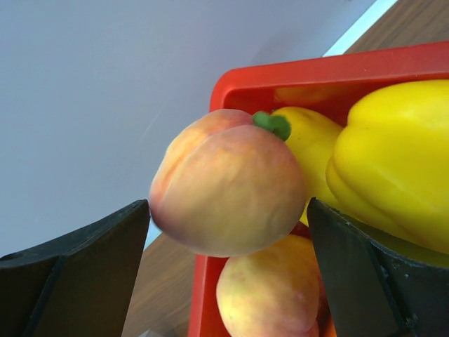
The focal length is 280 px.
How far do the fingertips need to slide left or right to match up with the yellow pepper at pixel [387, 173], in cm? Right: 6.1 centimetres
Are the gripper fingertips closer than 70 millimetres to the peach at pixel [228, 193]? Yep
